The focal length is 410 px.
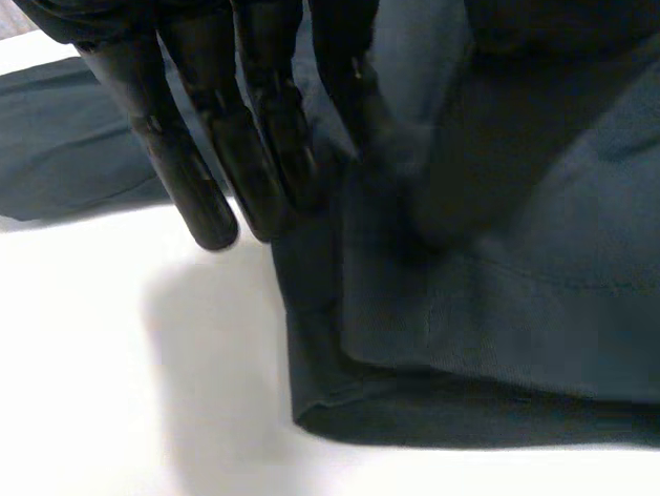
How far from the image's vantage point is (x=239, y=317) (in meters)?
0.296

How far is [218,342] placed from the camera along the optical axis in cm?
29.0

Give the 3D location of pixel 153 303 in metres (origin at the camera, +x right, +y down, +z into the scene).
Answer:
(-0.133, 0.042, 0.310)

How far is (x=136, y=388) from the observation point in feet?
0.918

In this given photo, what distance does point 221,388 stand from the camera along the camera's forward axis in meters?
0.274

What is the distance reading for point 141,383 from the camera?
0.924ft

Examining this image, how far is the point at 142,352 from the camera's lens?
292 millimetres

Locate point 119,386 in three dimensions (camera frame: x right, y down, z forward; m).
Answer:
(-0.146, 0.095, 0.282)

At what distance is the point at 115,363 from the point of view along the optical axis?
0.952 feet

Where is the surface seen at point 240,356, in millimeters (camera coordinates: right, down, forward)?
(-61, 75, 283)

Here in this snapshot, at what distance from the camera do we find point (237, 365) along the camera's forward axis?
0.280m

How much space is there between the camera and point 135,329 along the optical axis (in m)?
0.301
